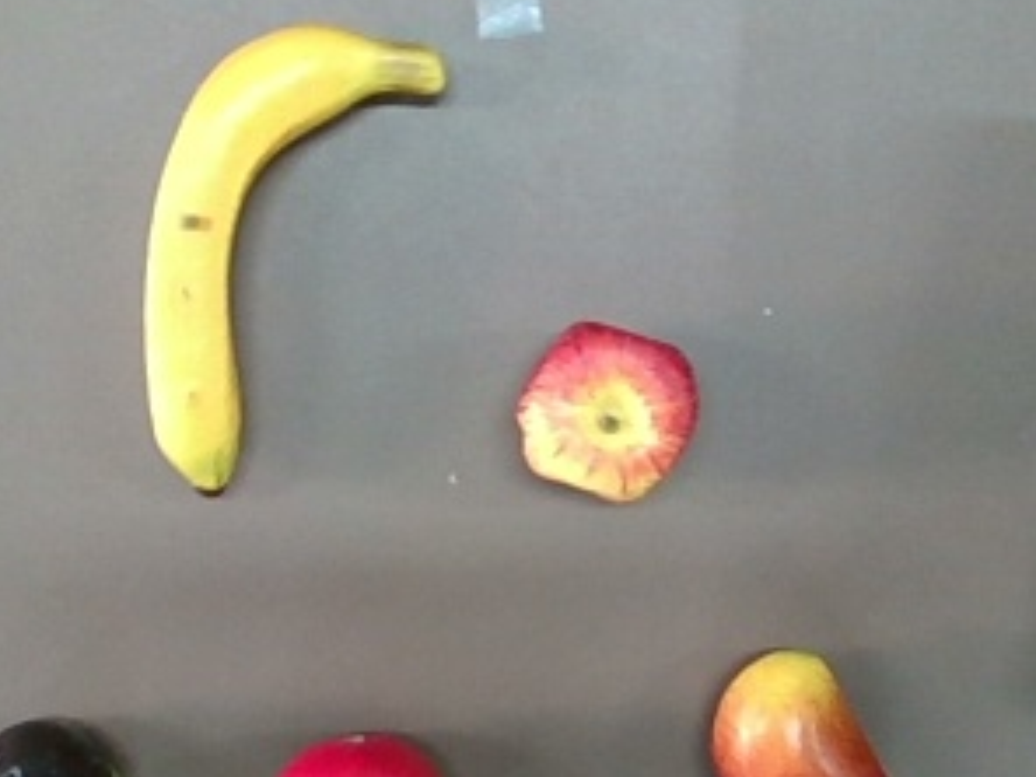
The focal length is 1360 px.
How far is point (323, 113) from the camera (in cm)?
51.1
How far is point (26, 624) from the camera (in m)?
0.57
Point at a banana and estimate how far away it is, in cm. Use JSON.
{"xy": [292, 82], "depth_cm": 50.0}
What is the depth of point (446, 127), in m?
0.53
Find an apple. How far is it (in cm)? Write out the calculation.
Position in the image: (610, 400)
Edge pixels: (527, 384), (686, 437)
Apparent size = √((686 − 527)² + (437 − 384)²) = 168 px
Actual size ≈ 6.1 cm
Distance = focal length × actual size / apparent size = 1360 × 6.1 / 168 = 49.4 cm
